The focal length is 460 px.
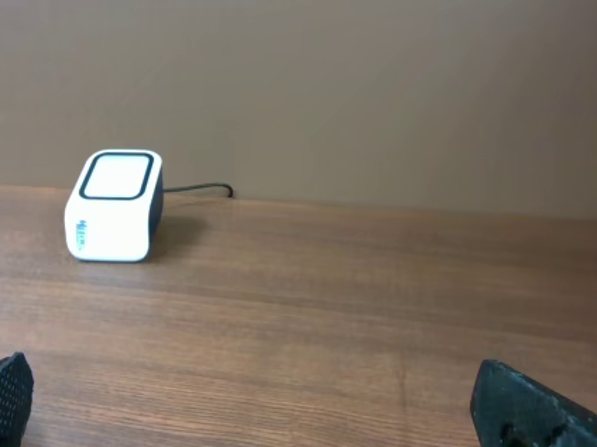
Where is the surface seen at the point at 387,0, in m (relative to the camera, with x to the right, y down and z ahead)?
(0.101, -0.257, 0.531)

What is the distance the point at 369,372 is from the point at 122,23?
496 millimetres

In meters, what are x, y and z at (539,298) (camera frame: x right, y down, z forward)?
(0.236, 0.073, 0.477)

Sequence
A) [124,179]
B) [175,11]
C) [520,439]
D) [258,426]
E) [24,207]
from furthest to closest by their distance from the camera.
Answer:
[24,207]
[175,11]
[124,179]
[258,426]
[520,439]

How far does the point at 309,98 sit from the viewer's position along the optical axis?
1.918 feet

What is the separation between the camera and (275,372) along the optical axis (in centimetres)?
35.5

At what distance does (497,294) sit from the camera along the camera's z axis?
479 millimetres

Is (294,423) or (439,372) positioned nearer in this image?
(294,423)

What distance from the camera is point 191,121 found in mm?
604

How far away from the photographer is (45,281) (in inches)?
17.28

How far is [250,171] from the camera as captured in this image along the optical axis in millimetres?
633

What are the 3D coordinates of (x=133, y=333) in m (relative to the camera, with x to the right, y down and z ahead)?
(-0.142, 0.094, 0.382)

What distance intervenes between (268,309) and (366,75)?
31.9 centimetres

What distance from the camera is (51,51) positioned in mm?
566

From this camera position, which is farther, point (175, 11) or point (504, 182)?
point (504, 182)

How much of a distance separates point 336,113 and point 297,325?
29.9 cm

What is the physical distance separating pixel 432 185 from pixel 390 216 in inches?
2.81

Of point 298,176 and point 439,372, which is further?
point 298,176

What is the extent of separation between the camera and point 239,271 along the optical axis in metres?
0.482

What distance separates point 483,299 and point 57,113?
1.903 ft

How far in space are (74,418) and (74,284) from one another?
0.173m

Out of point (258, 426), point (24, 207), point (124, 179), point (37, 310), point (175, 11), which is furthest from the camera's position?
point (24, 207)

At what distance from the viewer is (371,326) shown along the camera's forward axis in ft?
1.366
